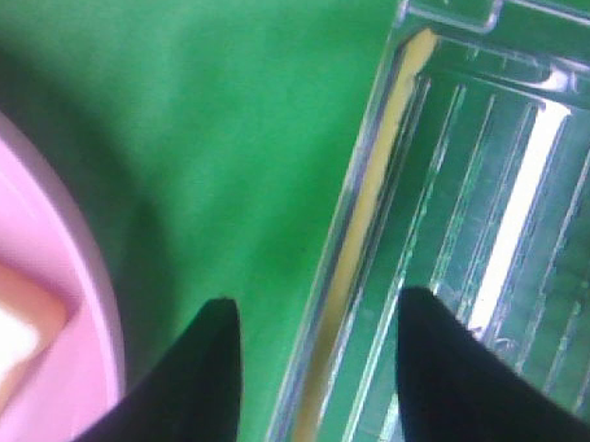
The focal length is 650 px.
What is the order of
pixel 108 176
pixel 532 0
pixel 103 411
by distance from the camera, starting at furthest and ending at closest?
1. pixel 108 176
2. pixel 532 0
3. pixel 103 411

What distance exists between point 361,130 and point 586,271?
83 millimetres

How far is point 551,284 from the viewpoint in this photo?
204 mm

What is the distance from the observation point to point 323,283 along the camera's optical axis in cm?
20.5

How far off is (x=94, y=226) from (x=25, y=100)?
4.3 cm

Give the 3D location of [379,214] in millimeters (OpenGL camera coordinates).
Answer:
(26, 2, -200)

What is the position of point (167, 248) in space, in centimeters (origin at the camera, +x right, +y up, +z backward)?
(-4.0, -0.8, -20.4)

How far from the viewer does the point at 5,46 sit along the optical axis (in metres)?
0.19

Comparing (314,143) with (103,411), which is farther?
(314,143)

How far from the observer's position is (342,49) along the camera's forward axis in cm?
18.9

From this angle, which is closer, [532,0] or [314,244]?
[532,0]

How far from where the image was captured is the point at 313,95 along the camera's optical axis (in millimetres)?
192

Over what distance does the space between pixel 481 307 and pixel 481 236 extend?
0.02 metres

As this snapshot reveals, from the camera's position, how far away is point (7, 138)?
168mm

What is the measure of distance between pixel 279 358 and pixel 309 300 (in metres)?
0.02

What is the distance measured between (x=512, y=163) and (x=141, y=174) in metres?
0.11

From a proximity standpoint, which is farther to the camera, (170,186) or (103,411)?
(170,186)

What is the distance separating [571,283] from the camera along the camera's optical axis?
8.01 inches

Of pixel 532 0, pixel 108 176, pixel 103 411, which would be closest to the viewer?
pixel 103 411

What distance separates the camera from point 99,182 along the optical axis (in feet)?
0.66

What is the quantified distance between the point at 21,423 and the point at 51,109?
0.10 metres

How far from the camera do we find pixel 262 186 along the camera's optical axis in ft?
0.65

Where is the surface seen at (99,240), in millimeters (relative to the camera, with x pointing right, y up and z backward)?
(-61, -6, -204)
